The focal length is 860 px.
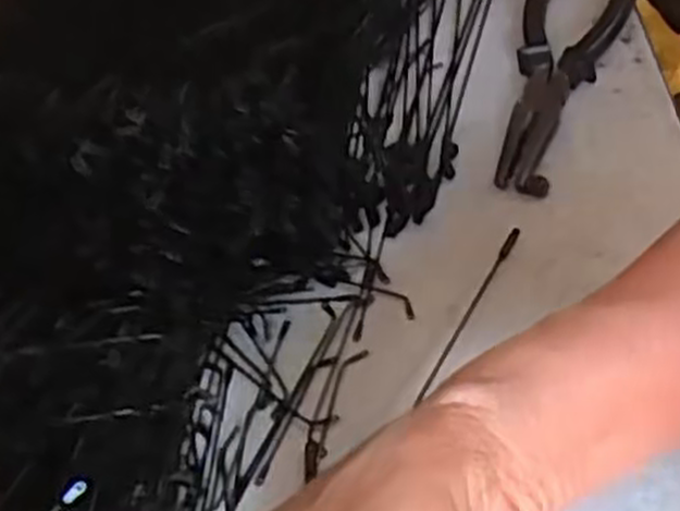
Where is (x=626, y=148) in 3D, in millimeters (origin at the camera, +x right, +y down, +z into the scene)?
(138, -51, 398)

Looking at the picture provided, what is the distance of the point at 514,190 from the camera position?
1.307 feet

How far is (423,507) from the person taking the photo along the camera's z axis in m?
0.211

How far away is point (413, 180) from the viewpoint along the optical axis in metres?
0.414

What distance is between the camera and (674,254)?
0.878 feet

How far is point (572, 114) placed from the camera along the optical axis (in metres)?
0.415

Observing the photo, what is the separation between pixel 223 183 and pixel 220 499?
0.406 ft

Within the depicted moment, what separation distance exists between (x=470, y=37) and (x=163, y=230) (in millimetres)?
197

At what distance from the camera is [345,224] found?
40.3 cm

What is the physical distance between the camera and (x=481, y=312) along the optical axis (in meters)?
0.367

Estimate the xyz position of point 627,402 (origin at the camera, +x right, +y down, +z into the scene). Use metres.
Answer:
(0.084, 0.044, 0.245)

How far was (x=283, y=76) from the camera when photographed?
42.7cm

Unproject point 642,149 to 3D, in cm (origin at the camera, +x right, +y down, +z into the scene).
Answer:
(14.6, -5.0, 39.6)

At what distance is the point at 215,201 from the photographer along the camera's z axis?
1.249 ft
